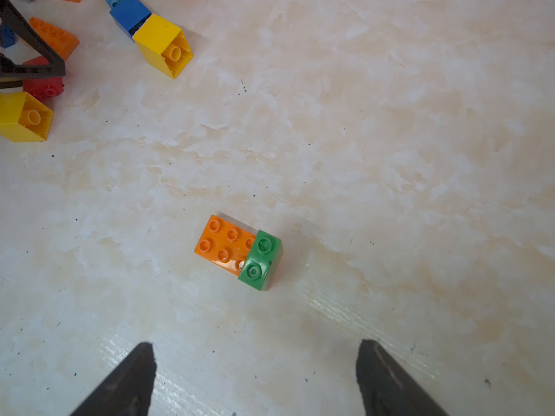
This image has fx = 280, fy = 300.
> Is the orange brick at column 225, row 243 on the left or right of the gripper as seen in the photo?
left
> find the forward offset of the orange brick at column 225, row 243 from the fingertips along the gripper's pointing direction
Report lengths in centimetres. Just the number.
11.6
> how far do I still have to push forward to be even with the small green lego brick at column 266, row 252
Report lengths in centimetres. Just the number.
7.8
> How far do I need to slide sideways to line up with the small green lego brick at column 266, row 252? Report lengths in centimetres. Just the number. Count right as positive.
0.7
